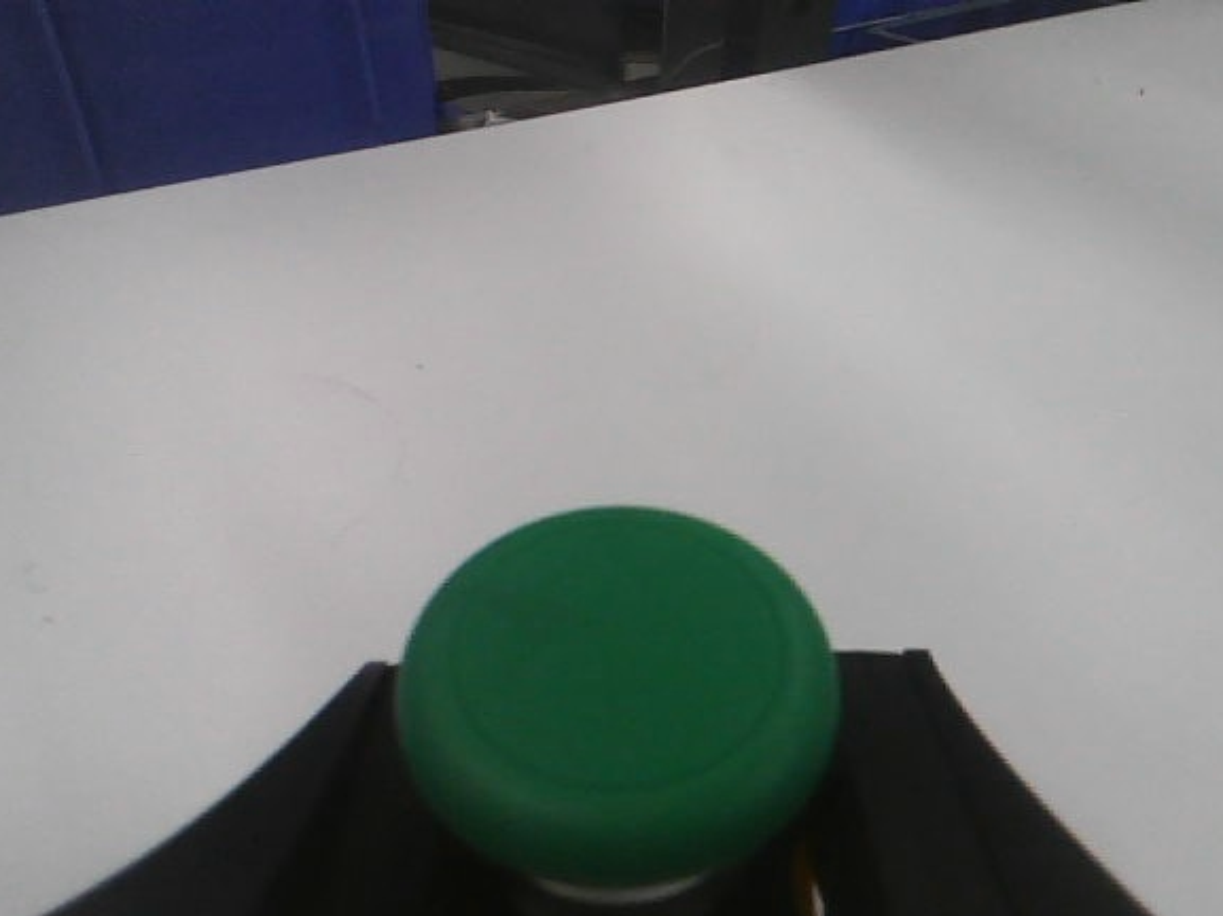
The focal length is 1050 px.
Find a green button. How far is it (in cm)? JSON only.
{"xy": [622, 688], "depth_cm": 8.3}
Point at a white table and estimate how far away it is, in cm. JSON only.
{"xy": [692, 319], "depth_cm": 25.8}
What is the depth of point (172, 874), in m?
0.076
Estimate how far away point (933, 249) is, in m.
0.290
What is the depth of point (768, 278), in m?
0.274
